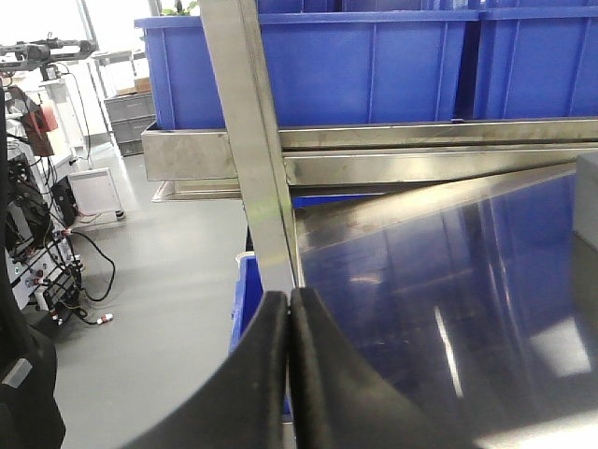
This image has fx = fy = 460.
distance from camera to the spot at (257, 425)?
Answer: The spot at (257, 425) sits 63 mm from the camera.
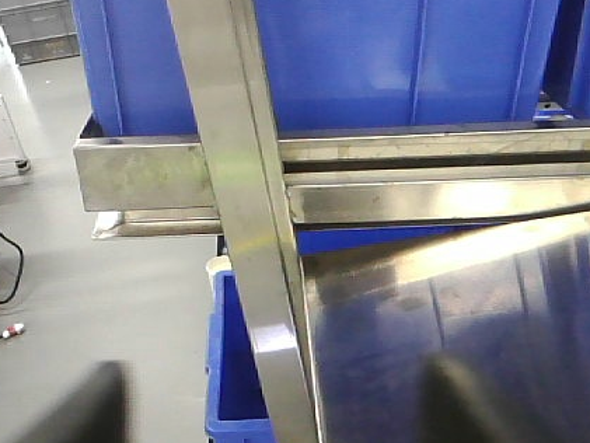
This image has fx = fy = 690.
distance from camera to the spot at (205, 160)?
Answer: The spot at (205, 160) sits 605 mm from the camera.
